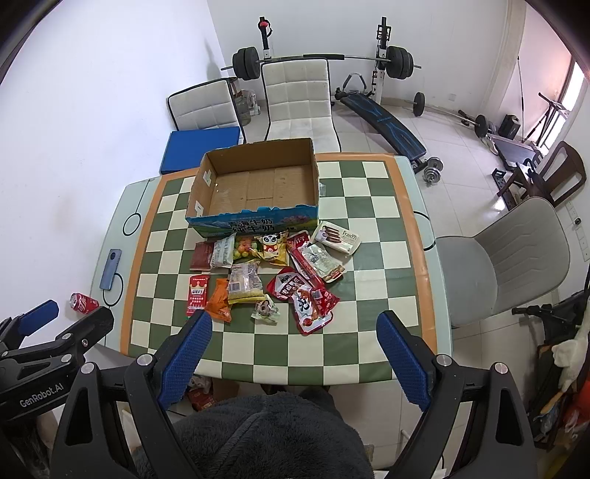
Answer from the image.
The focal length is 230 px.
What's the camera depth reading for the white wafer pack seen at (336, 237) in cm?
Measured from the camera, the white wafer pack seen at (336, 237) is 56 centimetres away.
How far is the white wafer pack seen at (336, 237) located from pixel (352, 328) in cm?
The straight-line distance between the white wafer pack seen at (336, 237) and pixel (352, 328) is 22 centimetres.
Estimate how far from the lens pixel (297, 131) is. Measure in cm.
The camera's distance to pixel (297, 131) comes out to 126 centimetres.
What distance is there between pixel (299, 54) and pixel (297, 131) in cm?
Taking depth into account, pixel (299, 54) and pixel (297, 131) are 113 centimetres apart.
pixel (299, 54) further from lens than pixel (256, 214)
yep
